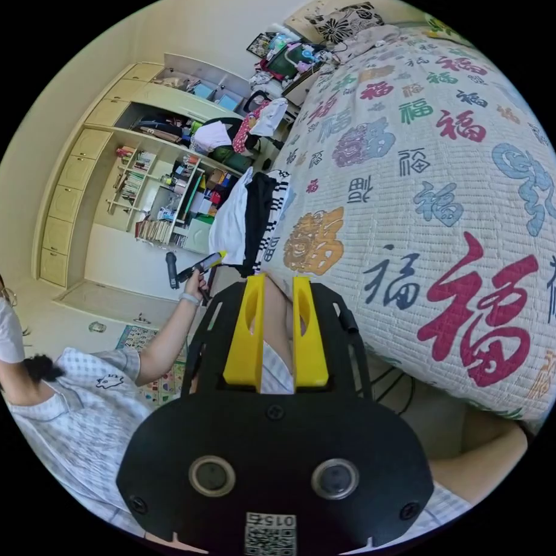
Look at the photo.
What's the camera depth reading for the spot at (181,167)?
6.0 ft from the camera.
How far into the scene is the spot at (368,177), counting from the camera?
1.0 ft.
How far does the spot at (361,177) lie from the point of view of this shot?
Maybe 1.0 ft.
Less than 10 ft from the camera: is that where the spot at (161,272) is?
yes
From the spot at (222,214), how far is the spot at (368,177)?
~1.7 ft
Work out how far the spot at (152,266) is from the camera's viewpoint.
7.5 ft.
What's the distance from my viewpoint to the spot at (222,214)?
About 2.0 ft.
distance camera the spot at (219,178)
Approximately 6.4 ft.
